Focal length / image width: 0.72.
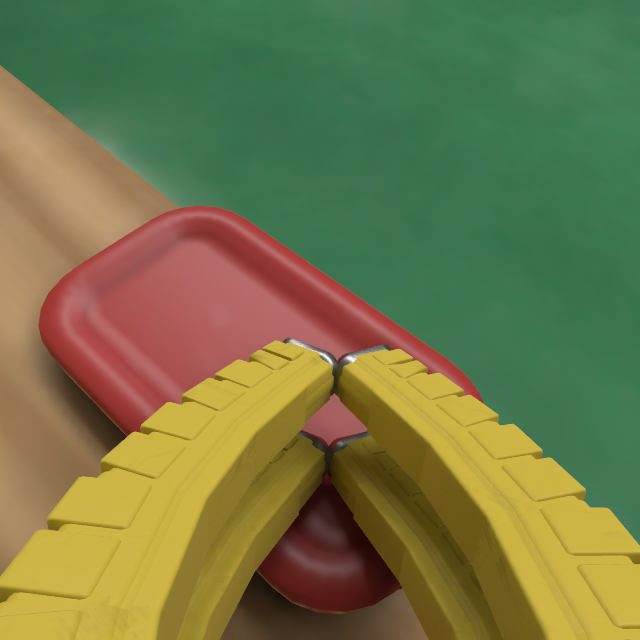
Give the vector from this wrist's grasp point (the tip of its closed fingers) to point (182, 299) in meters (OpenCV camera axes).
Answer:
(-0.059, -0.036, 0.046)

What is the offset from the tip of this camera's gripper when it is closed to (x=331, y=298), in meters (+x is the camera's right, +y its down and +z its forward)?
(0.001, -0.037, 0.045)

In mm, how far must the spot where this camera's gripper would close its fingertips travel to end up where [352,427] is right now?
23

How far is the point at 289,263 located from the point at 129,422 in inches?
3.46

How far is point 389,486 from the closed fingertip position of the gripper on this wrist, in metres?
0.029

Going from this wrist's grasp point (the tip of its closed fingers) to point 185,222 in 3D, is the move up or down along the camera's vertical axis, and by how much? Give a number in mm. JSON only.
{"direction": "up", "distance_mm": 71}

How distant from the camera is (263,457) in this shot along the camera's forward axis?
10.4cm

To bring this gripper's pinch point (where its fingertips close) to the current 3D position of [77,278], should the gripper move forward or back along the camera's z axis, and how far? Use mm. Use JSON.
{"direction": "forward", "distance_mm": 44}

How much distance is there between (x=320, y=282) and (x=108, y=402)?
9.1 cm

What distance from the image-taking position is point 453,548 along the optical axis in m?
0.109

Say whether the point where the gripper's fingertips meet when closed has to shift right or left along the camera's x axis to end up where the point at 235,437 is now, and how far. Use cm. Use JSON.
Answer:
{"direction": "left", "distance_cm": 2.1}

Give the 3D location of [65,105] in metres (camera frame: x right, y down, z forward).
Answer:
(-0.739, -0.623, 1.363)

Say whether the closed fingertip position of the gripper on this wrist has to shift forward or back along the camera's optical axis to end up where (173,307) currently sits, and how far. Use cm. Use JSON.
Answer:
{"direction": "forward", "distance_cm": 4.3}

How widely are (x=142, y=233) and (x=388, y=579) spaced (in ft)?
0.535

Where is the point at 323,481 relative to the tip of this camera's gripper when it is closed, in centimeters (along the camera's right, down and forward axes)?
(-0.2, 2.4, 0.8)

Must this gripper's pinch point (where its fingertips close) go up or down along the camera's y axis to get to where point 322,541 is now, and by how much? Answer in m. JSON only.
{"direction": "down", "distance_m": 0.039}

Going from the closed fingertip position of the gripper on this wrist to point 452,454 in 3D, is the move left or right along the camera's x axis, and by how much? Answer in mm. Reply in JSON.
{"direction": "right", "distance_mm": 24}

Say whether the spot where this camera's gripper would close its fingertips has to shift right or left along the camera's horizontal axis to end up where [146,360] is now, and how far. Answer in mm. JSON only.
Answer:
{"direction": "left", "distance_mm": 68}

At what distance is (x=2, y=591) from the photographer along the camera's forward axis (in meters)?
0.062

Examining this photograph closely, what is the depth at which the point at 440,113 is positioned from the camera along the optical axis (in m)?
1.527
